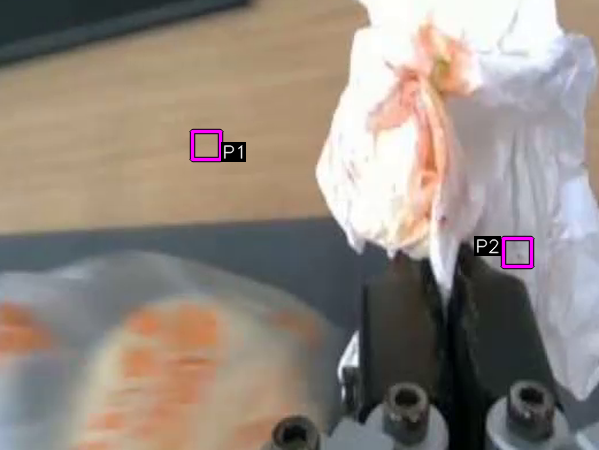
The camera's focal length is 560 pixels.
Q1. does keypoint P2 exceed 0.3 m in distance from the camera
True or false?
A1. false

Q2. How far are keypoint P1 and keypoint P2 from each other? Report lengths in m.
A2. Around 0.182 m.

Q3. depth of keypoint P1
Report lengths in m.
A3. It's about 0.285 m away.

